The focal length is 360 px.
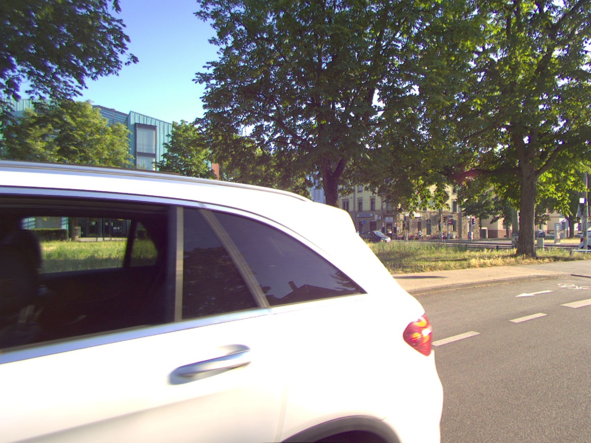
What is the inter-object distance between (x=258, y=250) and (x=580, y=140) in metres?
17.4

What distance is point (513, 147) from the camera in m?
15.2

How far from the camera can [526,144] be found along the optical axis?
1448cm

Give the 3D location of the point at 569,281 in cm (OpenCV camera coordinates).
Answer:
(678, 144, 882)

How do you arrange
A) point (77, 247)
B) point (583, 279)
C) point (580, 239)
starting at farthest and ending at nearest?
point (580, 239)
point (583, 279)
point (77, 247)

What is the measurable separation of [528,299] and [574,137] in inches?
434

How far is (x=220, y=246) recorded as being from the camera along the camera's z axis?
2631mm

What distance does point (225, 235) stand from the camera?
2.40 meters

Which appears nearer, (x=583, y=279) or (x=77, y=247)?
(x=77, y=247)

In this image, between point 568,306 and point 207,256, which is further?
point 568,306

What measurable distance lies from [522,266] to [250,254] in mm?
11210

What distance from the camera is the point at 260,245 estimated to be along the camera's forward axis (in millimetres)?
2300

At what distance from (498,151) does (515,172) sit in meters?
2.89

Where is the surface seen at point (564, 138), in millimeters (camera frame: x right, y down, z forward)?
(10700, -3185, 14225)

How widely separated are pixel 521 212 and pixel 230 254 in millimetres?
15883

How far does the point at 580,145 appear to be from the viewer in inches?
560

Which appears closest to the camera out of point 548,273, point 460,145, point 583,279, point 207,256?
point 207,256

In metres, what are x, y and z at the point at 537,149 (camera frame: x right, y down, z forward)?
(11.15, -3.20, 16.52)

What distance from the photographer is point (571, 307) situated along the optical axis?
20.5 feet

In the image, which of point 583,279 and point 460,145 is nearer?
point 583,279

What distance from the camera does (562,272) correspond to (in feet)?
34.0

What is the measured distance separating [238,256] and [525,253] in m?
15.5

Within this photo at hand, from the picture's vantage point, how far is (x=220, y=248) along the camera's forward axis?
268 centimetres
